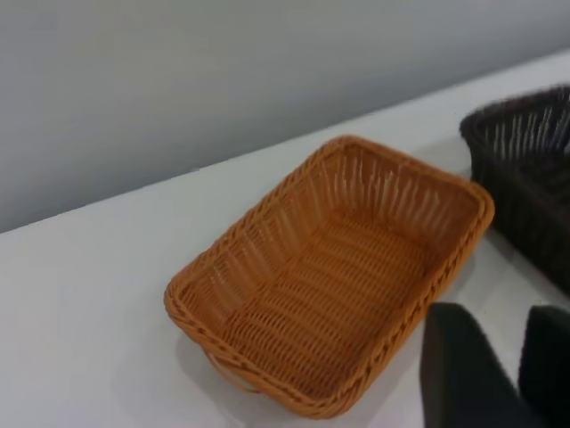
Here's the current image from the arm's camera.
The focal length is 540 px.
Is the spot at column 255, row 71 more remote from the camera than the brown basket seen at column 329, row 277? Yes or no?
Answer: Yes.
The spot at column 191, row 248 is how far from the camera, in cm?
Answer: 65.2
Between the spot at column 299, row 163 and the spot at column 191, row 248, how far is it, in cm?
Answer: 18.7
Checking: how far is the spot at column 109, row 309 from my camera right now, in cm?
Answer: 61.1
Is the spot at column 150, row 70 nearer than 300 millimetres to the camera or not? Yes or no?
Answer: No.
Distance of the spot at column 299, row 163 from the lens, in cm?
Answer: 73.0
